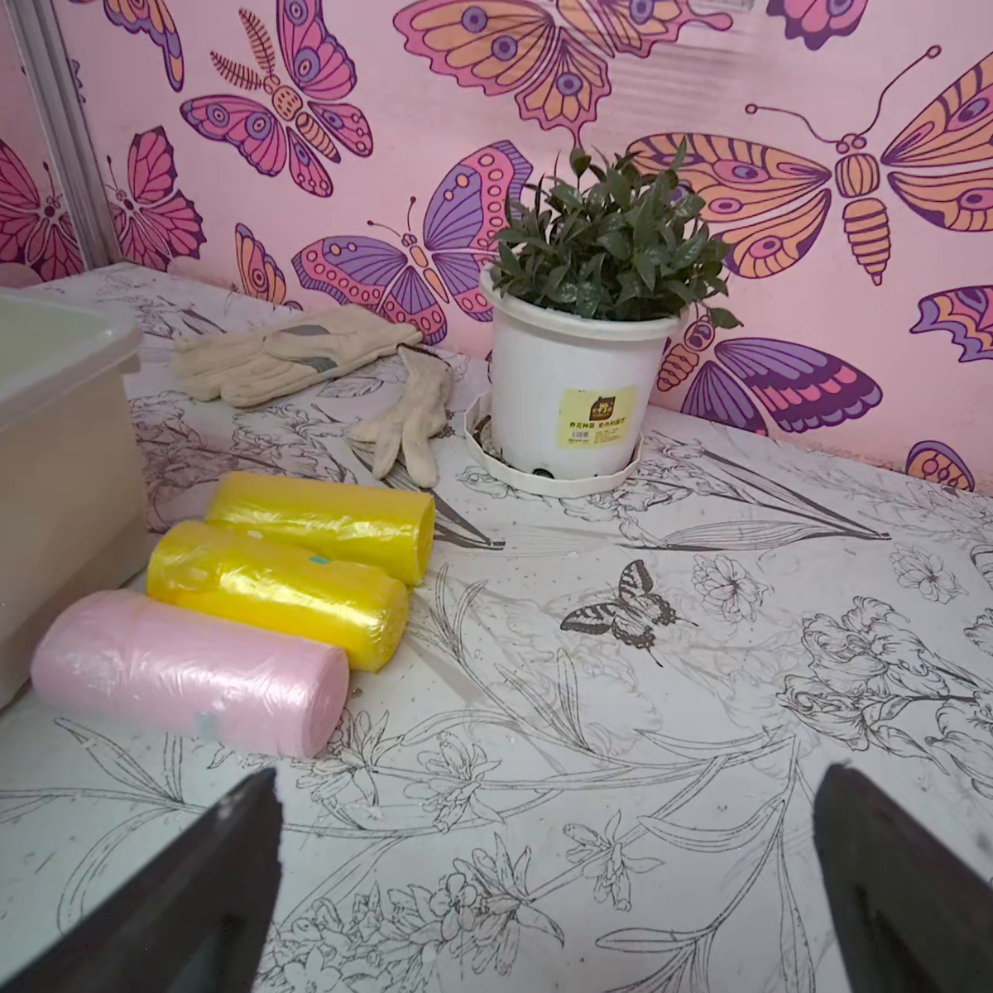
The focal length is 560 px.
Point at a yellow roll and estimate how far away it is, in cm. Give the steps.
Location: (225, 573)
Edges: (157, 546), (403, 631)
Size in the image = √((403 − 157)² + (631 − 546)²) = 260 px
True size ≈ 13.6 cm
Depth = focal length × true size / size in the image = 560 × 13.6 / 260 = 29.3 cm
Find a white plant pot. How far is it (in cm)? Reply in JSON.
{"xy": [573, 366], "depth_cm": 40.8}
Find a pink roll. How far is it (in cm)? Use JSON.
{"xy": [136, 659], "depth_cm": 25.0}
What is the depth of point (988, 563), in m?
0.474
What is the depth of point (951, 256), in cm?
51.1
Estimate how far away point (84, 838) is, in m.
0.234
